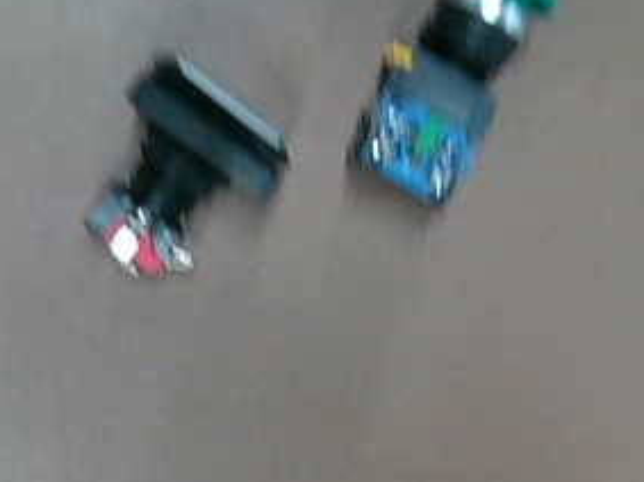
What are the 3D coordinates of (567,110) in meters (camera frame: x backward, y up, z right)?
(-0.318, 0.046, 0.088)

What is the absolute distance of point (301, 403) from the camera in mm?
313

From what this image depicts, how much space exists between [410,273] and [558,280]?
2.26 inches

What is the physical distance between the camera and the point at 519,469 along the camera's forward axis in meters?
0.331

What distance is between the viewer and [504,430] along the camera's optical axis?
12.92 inches

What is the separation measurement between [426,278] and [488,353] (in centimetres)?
3.8

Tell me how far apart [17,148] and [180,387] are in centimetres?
9.5

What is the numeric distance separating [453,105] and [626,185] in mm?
88

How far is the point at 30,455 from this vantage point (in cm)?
29.9

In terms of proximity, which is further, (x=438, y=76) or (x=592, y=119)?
(x=592, y=119)

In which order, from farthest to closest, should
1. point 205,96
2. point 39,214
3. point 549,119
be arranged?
point 549,119 → point 39,214 → point 205,96

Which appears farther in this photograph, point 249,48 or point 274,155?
point 249,48

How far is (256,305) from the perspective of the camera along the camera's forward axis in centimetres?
30.6

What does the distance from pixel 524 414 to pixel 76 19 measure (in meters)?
0.209

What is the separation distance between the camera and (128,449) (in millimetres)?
305

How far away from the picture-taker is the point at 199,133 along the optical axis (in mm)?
265

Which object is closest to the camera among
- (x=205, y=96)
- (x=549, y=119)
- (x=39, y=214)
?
(x=205, y=96)

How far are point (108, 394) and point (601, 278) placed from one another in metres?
0.185

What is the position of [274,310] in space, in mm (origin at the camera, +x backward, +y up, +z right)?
(-308, -25, -16)

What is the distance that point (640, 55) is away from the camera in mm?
320

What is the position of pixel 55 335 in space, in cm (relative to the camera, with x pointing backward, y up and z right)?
(-29.6, -3.2, -8.9)

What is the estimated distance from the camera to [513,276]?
1.055 feet

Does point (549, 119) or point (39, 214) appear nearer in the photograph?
point (39, 214)
